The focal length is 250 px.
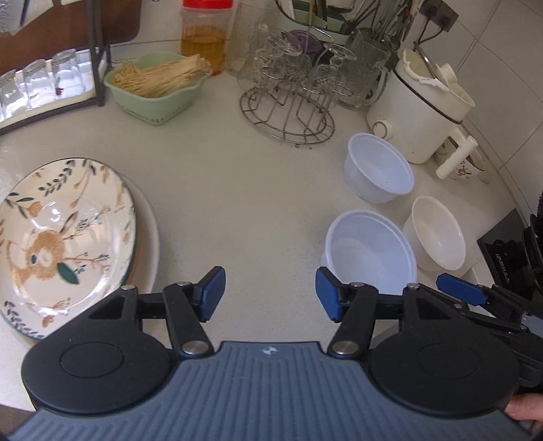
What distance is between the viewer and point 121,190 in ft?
0.68

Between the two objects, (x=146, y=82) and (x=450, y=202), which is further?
(x=450, y=202)

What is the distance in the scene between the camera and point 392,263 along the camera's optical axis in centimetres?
26.8

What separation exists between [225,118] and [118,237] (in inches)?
9.67

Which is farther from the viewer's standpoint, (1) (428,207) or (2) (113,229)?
(1) (428,207)

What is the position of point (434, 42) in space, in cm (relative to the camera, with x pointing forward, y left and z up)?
(56.6, -53.9, 56.7)

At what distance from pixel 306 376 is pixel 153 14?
1.849 feet

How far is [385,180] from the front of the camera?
1.274 ft

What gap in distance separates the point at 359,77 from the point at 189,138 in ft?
1.12

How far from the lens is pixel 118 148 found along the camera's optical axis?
0.29m

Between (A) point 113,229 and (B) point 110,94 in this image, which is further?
(B) point 110,94

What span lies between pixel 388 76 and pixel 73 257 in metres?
0.54

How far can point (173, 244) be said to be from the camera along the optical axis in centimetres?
24.4

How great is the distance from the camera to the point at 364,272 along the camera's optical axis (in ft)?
0.92

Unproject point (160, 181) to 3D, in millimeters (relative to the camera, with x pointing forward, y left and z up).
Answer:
(279, 131, 37)

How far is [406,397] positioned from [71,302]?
0.23m

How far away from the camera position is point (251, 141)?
0.35 m

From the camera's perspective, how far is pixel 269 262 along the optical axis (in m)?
0.26

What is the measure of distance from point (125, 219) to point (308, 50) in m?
0.34

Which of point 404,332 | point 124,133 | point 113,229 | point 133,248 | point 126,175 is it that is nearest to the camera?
point 404,332

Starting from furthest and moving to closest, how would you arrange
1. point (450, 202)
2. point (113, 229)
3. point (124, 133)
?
point (450, 202) → point (124, 133) → point (113, 229)

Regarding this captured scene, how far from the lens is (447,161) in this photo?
0.40 meters

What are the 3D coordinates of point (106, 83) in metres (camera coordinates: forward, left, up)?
(0.263, 0.228, 0.179)
